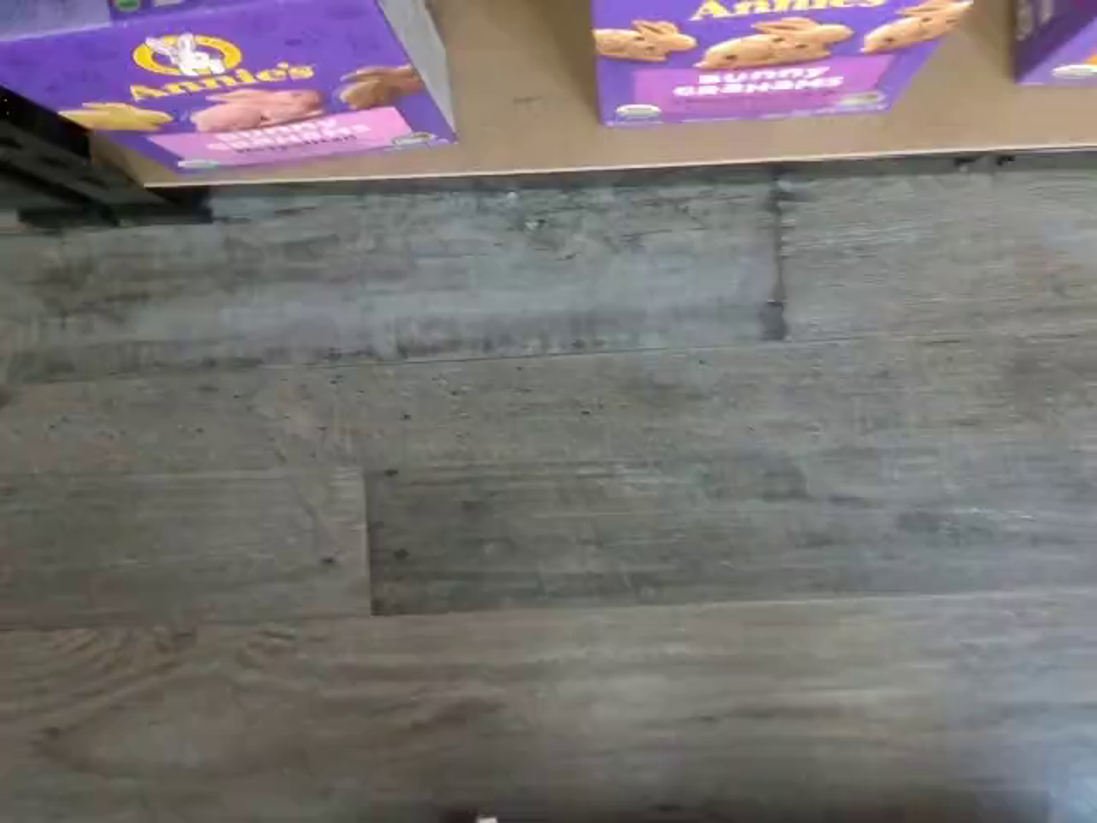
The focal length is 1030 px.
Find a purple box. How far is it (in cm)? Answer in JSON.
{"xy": [679, 60], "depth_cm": 41.3}
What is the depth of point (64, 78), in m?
0.353
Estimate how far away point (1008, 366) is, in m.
0.565
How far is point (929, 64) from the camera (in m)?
0.500
